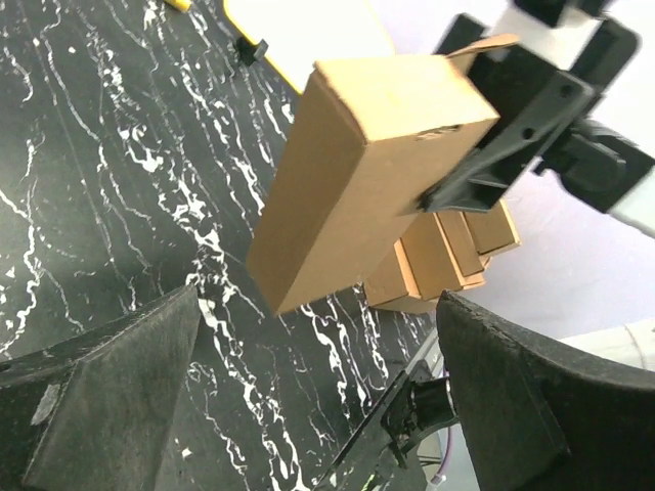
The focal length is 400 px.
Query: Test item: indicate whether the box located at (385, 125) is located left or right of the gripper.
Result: right
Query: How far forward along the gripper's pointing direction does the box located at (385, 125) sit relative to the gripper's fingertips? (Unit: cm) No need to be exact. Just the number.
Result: 7
